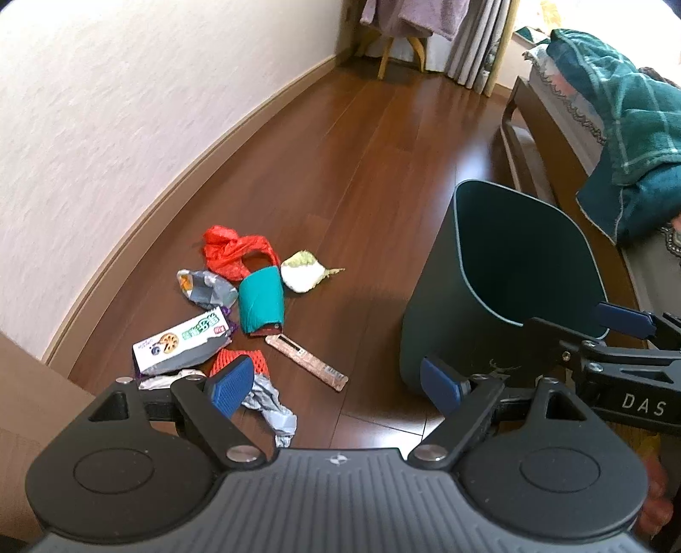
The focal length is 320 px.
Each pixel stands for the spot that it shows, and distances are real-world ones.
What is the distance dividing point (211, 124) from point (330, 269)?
1.608ft

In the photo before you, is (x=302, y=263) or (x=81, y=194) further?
(x=302, y=263)

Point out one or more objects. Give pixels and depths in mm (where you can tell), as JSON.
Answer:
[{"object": "green blanket", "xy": [621, 114]}, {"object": "orange net", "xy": [257, 362]}, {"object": "bed", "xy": [549, 111], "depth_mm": 739}, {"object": "white packet", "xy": [183, 342], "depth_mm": 466}, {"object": "white wad", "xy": [303, 272], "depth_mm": 609}, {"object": "teal sleeve", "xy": [261, 304], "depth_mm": 541}]

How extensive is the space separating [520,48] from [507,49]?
0.087m

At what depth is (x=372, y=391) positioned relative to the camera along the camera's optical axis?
1.663 ft

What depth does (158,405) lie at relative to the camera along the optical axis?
0.077 metres

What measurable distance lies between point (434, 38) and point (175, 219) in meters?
1.626

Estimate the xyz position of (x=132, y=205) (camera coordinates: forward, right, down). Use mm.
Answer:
(535, -438, -144)

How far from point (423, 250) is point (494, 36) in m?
1.446

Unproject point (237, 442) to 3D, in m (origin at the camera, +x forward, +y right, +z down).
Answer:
(0.061, -0.024, 0.037)

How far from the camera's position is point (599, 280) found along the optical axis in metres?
0.323

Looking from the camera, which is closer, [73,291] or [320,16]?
[73,291]

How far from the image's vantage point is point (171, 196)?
63.8cm

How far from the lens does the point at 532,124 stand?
2.840 feet

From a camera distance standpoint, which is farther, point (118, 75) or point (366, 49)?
point (366, 49)

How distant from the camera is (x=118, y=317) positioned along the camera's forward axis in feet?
1.673

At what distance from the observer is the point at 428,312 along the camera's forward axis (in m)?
0.410

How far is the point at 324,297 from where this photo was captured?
0.602 meters
